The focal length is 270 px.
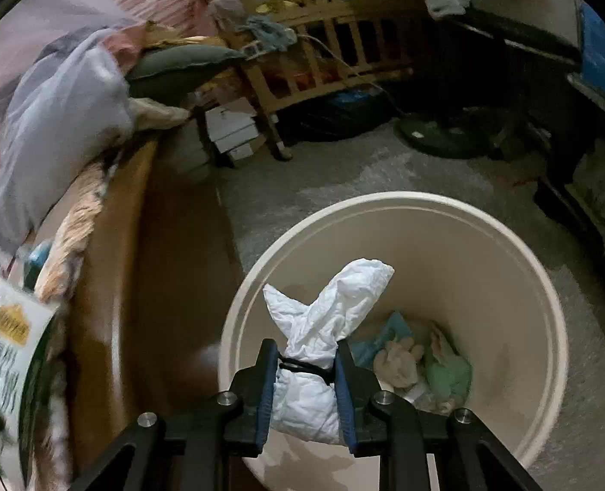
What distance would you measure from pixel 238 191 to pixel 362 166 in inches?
17.20

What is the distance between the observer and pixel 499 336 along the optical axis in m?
0.196

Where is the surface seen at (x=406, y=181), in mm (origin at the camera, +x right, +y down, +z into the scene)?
(313, -202, 745)

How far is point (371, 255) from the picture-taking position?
0.864 feet

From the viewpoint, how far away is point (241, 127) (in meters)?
0.905

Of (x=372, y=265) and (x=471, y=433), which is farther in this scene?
(x=372, y=265)

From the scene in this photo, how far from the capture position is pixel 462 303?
0.844ft

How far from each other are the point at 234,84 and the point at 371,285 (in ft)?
4.162

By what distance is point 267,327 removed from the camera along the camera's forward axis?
0.227 metres

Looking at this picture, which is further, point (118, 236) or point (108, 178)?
point (108, 178)

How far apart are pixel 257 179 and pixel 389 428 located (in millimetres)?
932

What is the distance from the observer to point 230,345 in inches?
7.29

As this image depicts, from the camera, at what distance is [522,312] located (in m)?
0.155

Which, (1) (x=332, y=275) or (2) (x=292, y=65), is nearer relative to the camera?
(1) (x=332, y=275)

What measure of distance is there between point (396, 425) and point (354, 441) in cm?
1.3

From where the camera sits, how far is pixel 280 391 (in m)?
0.091

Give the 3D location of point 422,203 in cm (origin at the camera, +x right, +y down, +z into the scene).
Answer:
(10.4, -3.9, 21.4)
